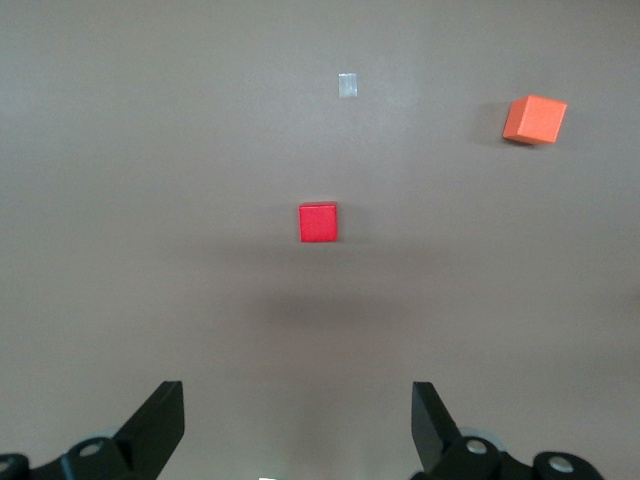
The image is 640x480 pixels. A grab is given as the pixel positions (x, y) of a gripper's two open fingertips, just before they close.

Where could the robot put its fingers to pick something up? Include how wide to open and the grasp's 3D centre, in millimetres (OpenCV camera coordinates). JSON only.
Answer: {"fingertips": [[498, 109], [559, 135]], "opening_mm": 88, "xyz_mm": [270, -160, 504]}

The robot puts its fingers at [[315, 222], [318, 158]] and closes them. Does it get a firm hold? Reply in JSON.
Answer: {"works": false, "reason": "finger_hits_object"}

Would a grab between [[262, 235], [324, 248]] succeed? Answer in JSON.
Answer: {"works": false, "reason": "slips"}

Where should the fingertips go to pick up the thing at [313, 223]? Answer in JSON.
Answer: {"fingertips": [[293, 220], [344, 220]]}

